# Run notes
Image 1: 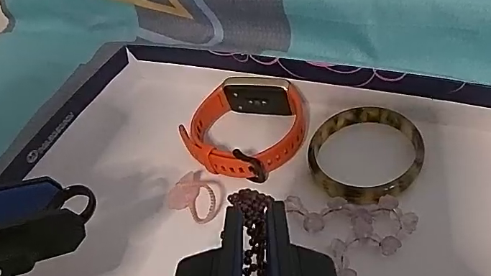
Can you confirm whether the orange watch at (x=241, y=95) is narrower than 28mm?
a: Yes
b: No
b
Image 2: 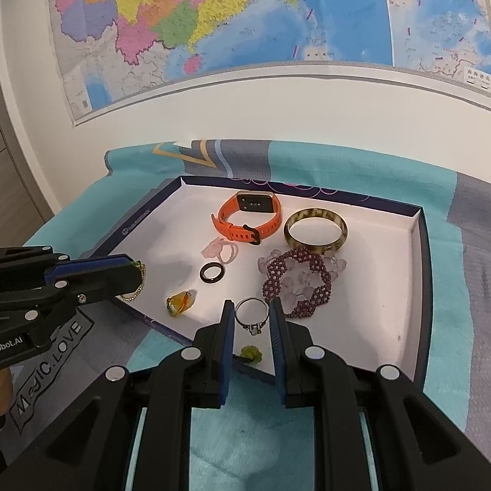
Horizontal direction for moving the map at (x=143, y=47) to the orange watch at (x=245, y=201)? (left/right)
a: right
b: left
a
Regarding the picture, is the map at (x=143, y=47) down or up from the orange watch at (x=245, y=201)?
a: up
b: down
a
